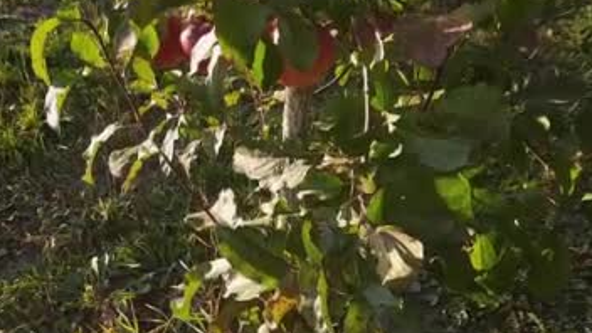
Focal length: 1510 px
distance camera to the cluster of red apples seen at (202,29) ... 167.7 centimeters
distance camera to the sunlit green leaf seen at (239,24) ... 140.3 centimeters
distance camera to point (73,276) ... 235.7 centimeters
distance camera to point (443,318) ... 215.7 centimeters
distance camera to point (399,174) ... 142.3 centimeters
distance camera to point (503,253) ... 170.8 centimeters
